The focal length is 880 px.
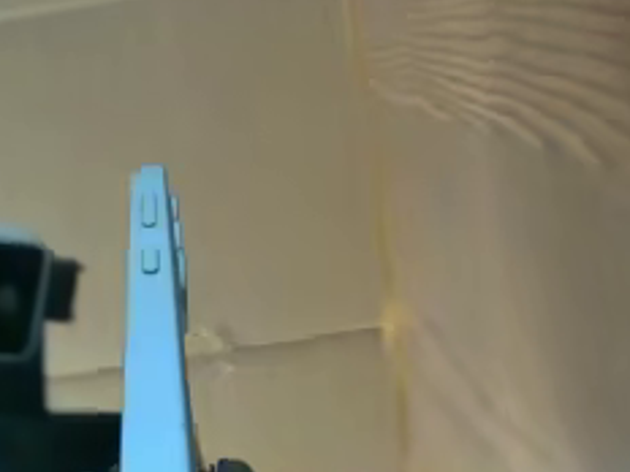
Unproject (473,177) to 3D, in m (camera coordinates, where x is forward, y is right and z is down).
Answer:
(0.577, 0.094, -0.037)

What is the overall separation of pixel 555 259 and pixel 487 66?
11.8cm

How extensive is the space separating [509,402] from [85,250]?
18.46 inches

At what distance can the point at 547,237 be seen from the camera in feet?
1.559

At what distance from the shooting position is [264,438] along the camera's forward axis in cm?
97.2

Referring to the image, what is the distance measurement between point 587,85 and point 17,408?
0.878 ft

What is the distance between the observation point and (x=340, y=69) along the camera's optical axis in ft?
2.876

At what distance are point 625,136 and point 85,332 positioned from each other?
0.664 m

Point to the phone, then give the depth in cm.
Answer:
[156, 354], 11.2 cm

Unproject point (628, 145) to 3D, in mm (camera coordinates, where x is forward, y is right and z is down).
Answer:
(369, 117, -35)

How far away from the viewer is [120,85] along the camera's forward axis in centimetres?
84.5

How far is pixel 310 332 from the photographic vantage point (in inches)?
37.19

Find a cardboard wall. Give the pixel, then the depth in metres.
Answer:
(85,52), 0.832 metres

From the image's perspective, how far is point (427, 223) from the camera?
720 mm

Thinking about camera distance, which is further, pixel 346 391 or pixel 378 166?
pixel 346 391

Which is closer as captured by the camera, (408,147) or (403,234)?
(408,147)

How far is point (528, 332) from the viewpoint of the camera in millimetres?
531

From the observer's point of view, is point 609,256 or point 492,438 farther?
point 492,438

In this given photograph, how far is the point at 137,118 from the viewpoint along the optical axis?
85.6 cm
